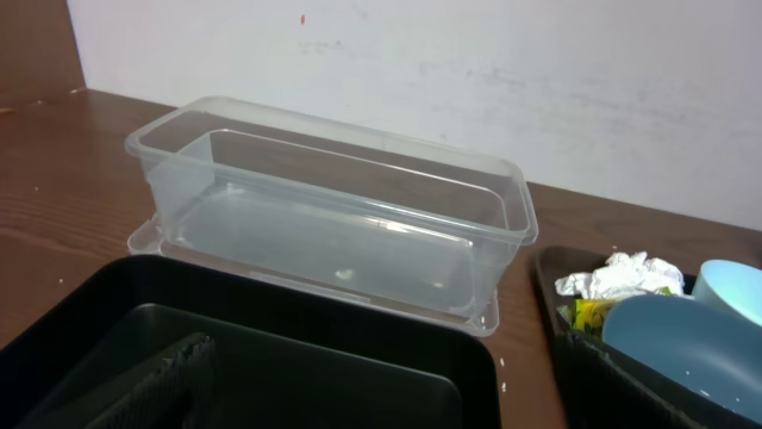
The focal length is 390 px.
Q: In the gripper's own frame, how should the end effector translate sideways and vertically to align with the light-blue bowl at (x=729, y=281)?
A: 34.0 cm to the right; 15.2 cm down
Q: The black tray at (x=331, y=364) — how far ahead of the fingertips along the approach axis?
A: around 13.1 cm
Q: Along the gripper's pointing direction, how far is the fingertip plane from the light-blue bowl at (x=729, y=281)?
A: around 23.9 cm
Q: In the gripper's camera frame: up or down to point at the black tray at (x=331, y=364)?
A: down
